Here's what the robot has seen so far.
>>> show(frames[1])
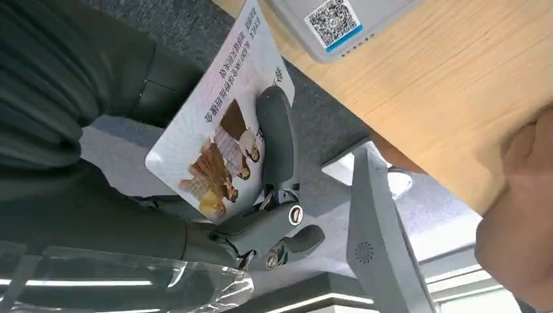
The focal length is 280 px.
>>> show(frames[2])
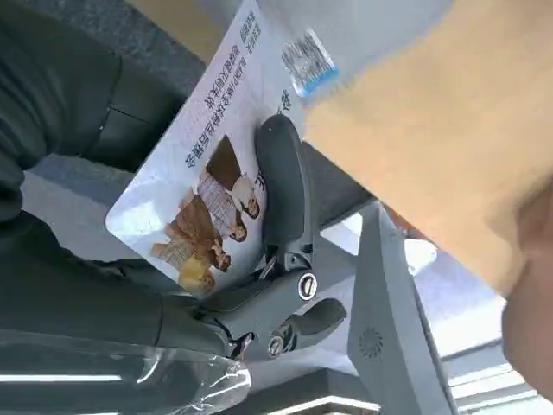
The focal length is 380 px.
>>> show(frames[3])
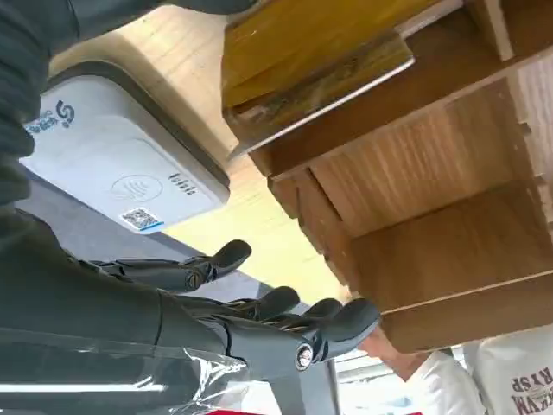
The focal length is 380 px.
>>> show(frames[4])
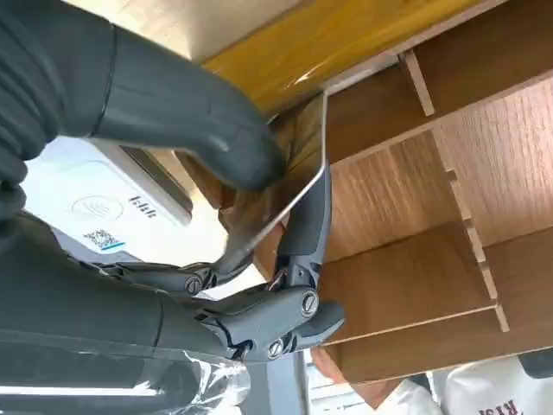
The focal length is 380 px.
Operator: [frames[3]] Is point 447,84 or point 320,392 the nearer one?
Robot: point 447,84
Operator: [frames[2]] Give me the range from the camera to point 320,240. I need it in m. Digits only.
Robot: 1.640
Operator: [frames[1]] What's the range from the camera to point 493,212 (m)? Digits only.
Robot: 0.404
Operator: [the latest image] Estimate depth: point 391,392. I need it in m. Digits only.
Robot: 0.841
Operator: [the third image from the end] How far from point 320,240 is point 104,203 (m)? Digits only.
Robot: 0.871
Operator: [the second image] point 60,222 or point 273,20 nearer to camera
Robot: point 273,20
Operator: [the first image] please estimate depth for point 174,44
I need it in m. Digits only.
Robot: 0.896
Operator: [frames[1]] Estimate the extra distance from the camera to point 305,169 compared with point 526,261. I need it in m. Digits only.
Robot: 1.162
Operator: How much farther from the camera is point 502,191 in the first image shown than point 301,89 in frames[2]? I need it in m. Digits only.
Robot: 0.200
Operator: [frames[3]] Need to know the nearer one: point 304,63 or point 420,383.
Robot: point 304,63
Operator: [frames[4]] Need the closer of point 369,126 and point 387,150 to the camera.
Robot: point 369,126
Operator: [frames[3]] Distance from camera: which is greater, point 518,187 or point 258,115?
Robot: point 518,187
